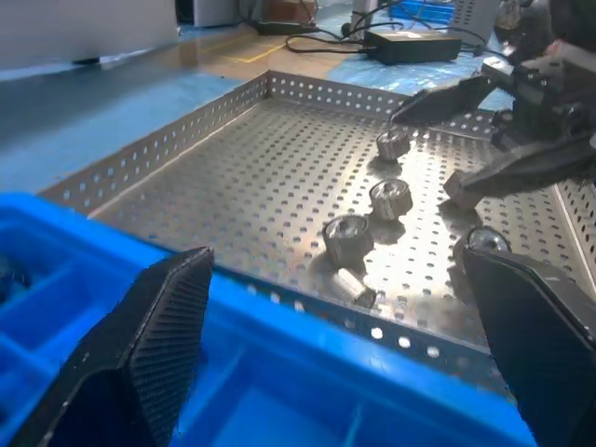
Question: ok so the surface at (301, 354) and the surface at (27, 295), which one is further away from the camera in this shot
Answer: The surface at (27, 295).

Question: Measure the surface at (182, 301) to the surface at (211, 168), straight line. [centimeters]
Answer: ~32.5 cm.

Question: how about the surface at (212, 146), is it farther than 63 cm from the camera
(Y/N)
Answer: N.

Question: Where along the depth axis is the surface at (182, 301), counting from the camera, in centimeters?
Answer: ~8.1 cm.

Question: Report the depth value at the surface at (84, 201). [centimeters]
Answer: ~31.0 cm.

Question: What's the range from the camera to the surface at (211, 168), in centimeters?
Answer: ~38.9 cm.

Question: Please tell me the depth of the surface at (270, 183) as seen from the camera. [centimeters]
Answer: ~36.9 cm.

